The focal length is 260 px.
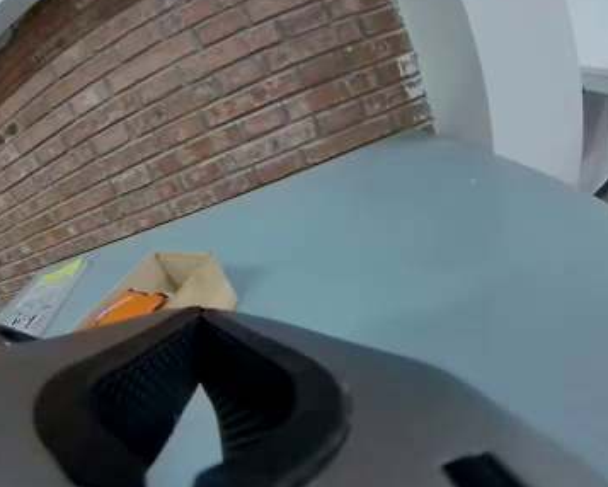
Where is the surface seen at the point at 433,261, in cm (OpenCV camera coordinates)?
(15.0, 2.4, 31.4)

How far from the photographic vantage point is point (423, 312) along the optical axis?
0.881 ft

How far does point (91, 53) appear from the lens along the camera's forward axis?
34.3 centimetres

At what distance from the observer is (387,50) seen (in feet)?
1.737

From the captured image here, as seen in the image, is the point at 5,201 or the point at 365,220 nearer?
the point at 365,220

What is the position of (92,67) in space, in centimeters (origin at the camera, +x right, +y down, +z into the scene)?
(-45.8, -39.8, 36.1)

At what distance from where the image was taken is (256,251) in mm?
423

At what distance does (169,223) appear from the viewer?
60.4 centimetres

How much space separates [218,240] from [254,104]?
0.315m

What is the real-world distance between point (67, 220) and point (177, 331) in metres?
0.770

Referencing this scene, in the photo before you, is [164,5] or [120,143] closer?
[164,5]

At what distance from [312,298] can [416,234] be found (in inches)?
6.29

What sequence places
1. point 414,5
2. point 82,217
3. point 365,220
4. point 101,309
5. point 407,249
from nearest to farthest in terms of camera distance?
point 101,309
point 407,249
point 365,220
point 414,5
point 82,217

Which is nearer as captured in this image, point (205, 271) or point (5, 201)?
point (205, 271)

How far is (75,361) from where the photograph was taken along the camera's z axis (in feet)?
0.173

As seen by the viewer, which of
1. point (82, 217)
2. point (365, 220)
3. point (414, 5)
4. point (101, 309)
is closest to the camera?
point (101, 309)

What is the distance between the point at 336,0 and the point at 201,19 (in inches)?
12.15

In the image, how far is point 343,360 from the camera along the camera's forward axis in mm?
83

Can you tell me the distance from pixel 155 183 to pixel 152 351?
0.602 meters

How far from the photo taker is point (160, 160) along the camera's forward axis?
1.729ft

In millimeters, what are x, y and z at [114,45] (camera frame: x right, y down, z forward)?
(-391, -438, 354)

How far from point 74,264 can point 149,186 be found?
0.300 meters

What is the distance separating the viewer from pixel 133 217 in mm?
584
